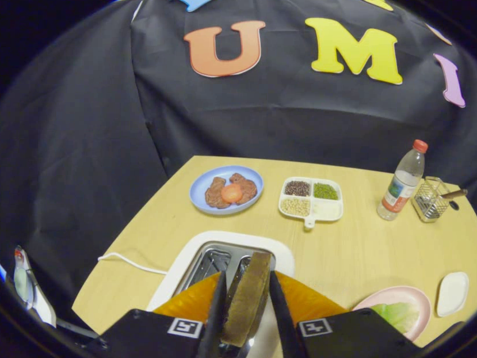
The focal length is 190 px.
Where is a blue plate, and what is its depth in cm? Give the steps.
Location: (228, 170)
Edges: (190, 197), (263, 183)
Size in pixels = sqrt((263 - 190)**2 + (197 - 183)**2) = 74 px
Real size ~ 20.4 cm
Distance = focal length * real size / size in pixels = 190 * 20.4 / 74 = 52.4 cm
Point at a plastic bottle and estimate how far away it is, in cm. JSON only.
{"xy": [409, 170], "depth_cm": 28.7}
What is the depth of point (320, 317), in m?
0.070
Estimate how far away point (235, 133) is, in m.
0.716
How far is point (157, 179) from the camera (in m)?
0.862
